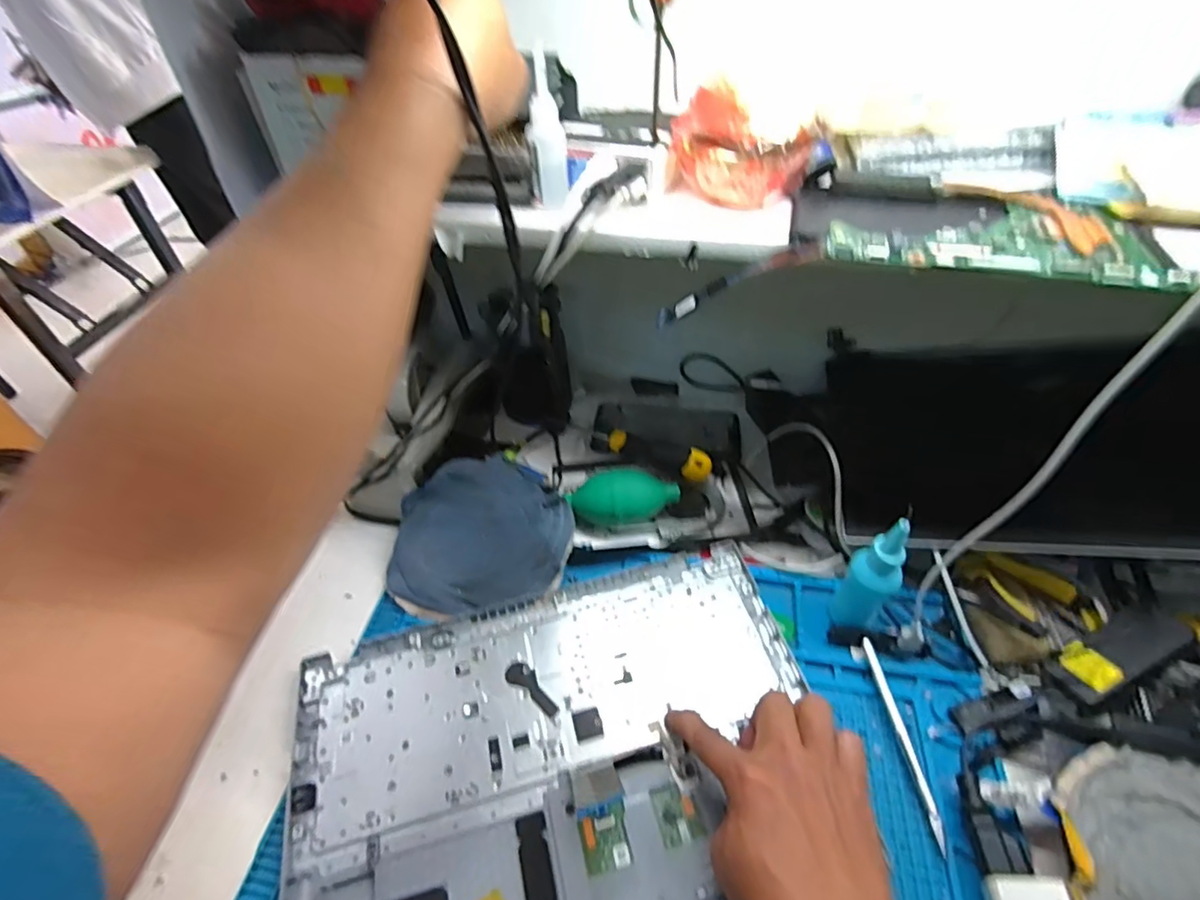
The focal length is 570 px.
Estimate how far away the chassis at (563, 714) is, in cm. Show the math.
Edge pixels: (299, 687), (806, 687)
Real span ≈ 35.0 cm
Span in the image = 806 − 299 = 507 px
Depth = focal length × real span / span in the image = 570 × 35.0 / 507 = 39.3 cm
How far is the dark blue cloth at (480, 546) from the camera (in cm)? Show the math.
Edge pixels: (395, 540), (572, 540)
Real span ≈ 15.9 cm
Span in the image = 572 − 395 = 177 px
Depth = focal length × real span / span in the image = 570 × 15.9 / 177 = 51.2 cm
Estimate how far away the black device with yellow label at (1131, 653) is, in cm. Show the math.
Edge pixels: (1059, 689), (1179, 618)
Real span ≈ 9.6 cm
Span in the image = √((1179 − 1059)² + (689 − 618)²) = 139 px
Depth = focal length × real span / span in the image = 570 × 9.6 / 139 = 39.4 cm
